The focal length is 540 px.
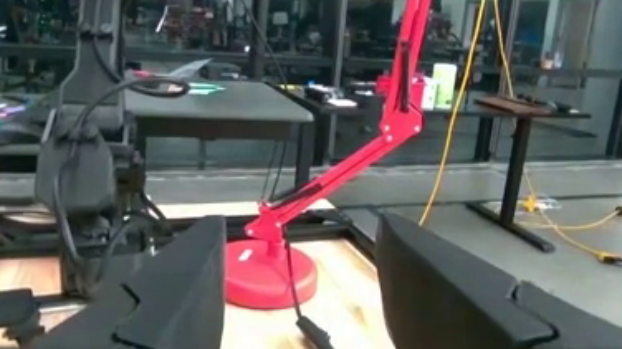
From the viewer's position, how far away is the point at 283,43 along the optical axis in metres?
3.707

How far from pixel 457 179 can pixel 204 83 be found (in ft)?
10.770

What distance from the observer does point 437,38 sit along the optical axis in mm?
3954

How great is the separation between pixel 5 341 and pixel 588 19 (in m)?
5.589

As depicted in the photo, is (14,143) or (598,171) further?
(598,171)

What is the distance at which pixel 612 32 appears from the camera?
521.0 centimetres

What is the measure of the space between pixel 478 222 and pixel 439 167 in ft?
3.246

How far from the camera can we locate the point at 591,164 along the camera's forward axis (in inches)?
205.83

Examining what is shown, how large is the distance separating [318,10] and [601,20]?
9.744 feet

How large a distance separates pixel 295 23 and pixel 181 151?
3.937 ft

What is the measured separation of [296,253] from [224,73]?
891 millimetres

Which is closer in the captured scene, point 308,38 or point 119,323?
point 119,323

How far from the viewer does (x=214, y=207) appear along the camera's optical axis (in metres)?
0.911

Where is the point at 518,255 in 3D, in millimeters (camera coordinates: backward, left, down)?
(-3076, -1124, 439)

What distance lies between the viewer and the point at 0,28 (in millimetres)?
3140

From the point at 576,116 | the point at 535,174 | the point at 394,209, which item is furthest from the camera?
the point at 535,174

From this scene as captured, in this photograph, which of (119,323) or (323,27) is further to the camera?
(323,27)

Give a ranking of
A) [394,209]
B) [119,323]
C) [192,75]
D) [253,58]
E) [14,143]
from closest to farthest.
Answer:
[119,323]
[14,143]
[192,75]
[253,58]
[394,209]

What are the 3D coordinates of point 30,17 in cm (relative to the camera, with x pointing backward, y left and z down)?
(-319.0, 178.5, -99.8)

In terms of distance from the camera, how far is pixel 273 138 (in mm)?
1112

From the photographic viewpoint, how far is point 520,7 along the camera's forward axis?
456.5cm

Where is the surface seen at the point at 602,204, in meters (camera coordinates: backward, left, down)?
(-4.133, -2.115, 0.210)

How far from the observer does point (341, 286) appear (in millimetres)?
716
